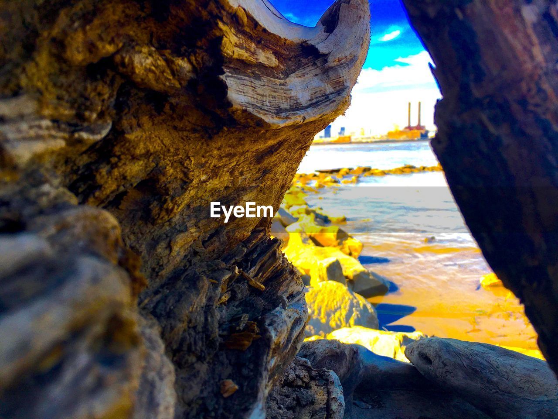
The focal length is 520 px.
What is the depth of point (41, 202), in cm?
135.2
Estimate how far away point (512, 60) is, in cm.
164.3
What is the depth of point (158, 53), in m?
1.550
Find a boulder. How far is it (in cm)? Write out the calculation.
Position in the image: (347, 262)
Endpoints: (289, 242), (387, 290)
Apparent size = sqrt((387 - 289)**2 + (290 - 242)**2) = 109 px
Actual size ~ 80.0 cm
Depth = focal length * actual size / apparent size = 520 * 80.0 / 109 = 381.7 cm
